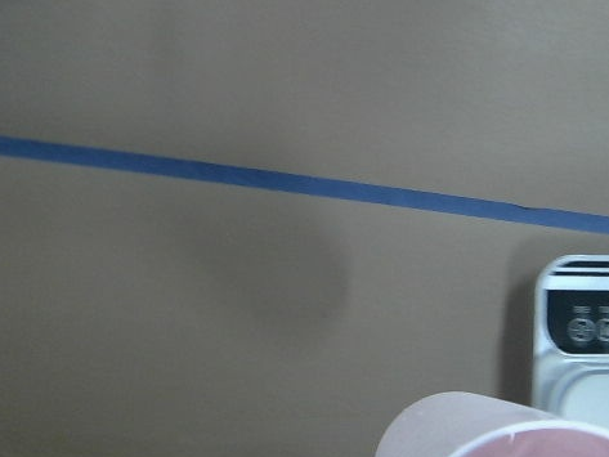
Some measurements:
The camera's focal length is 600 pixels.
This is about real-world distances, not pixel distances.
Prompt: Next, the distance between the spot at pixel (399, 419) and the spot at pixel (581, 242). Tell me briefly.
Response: Estimated: 0.168 m.

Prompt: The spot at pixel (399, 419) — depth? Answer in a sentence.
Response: That's 0.220 m.

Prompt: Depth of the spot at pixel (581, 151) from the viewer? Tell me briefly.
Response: 0.325 m.

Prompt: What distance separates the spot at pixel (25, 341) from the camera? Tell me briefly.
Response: Approximately 0.307 m.

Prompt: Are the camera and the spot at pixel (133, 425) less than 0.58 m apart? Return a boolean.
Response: true

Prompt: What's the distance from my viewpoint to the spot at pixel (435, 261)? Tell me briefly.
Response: About 0.318 m.

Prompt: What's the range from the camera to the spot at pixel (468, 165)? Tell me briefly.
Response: Somewhere near 0.321 m.

